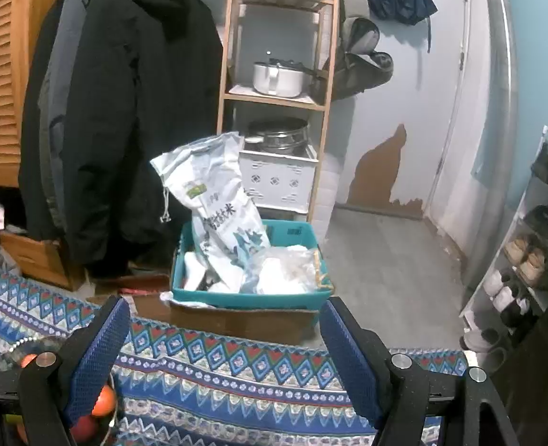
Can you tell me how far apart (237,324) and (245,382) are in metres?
0.233

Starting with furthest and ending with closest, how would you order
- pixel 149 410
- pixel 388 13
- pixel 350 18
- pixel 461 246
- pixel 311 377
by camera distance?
pixel 461 246
pixel 388 13
pixel 350 18
pixel 311 377
pixel 149 410

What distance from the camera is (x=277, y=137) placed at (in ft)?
2.861

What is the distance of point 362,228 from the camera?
1.629 meters

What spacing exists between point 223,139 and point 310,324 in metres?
0.483

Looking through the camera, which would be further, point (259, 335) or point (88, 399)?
point (259, 335)

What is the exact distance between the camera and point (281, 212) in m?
0.866

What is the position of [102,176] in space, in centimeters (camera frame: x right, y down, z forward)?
(-37.1, -10.5, 55.8)

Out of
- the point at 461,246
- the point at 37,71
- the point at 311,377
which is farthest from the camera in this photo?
the point at 461,246

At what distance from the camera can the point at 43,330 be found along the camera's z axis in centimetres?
38.9

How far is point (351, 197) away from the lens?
5.803 feet

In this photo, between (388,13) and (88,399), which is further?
(388,13)

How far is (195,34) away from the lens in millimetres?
712

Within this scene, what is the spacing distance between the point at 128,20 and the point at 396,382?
0.725 metres

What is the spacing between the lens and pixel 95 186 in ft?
1.840

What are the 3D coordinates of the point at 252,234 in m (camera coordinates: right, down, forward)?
(-0.053, 0.028, 0.741)

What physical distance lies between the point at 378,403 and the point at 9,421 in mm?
473

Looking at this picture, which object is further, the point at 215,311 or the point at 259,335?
the point at 259,335

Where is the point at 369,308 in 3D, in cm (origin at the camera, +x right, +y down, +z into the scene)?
(39.1, 33.4, 110.3)

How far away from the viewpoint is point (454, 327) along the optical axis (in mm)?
1050

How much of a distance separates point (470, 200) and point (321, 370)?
5.016 ft

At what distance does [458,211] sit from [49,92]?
77.33 inches

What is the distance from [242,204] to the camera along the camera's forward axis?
2.413 ft
